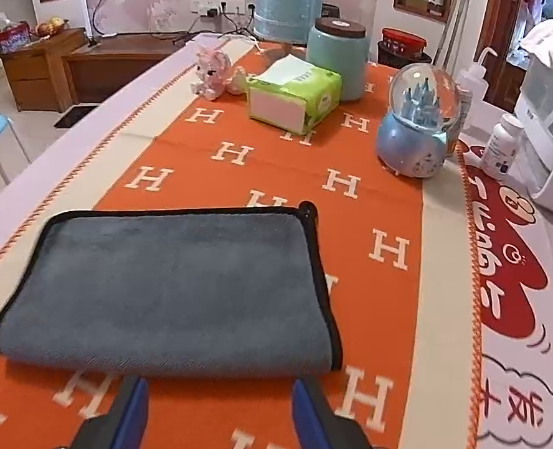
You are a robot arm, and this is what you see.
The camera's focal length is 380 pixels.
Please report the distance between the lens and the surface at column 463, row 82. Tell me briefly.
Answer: Somewhere near 585 mm.
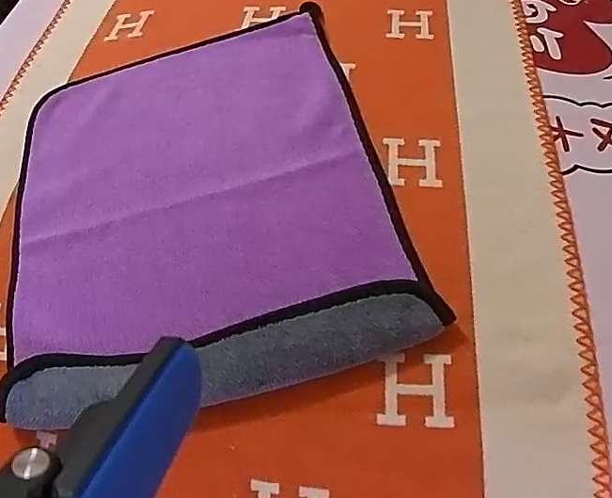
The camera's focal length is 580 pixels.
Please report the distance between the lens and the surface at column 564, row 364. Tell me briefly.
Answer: Somewhere near 319 mm.
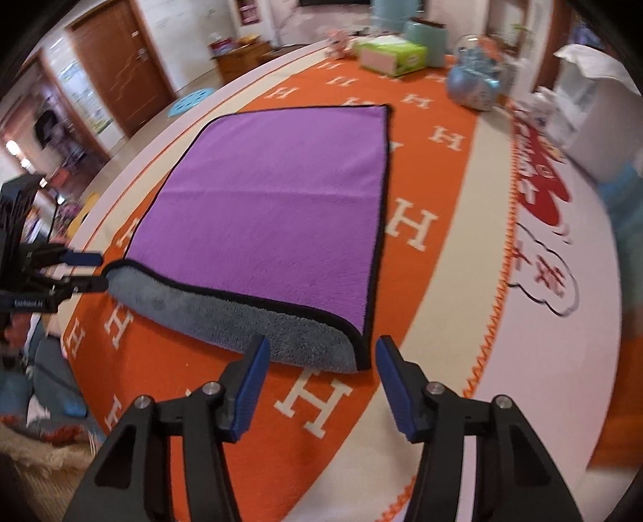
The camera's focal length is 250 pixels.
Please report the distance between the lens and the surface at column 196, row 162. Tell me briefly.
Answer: Somewhere near 281 mm.
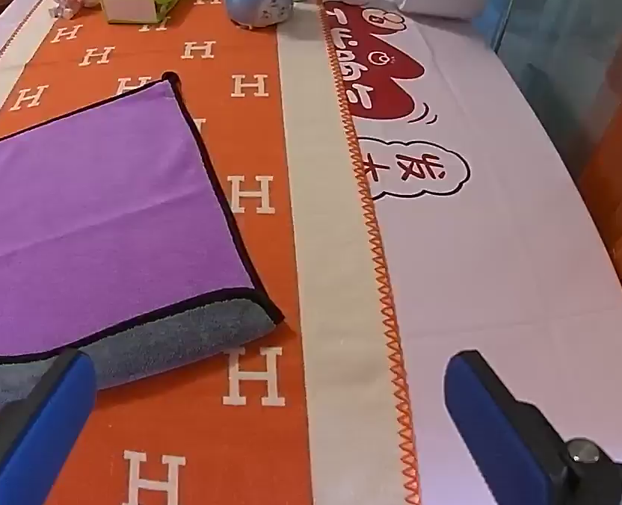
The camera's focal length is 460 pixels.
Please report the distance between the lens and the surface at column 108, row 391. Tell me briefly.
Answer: Somewhere near 304 mm.
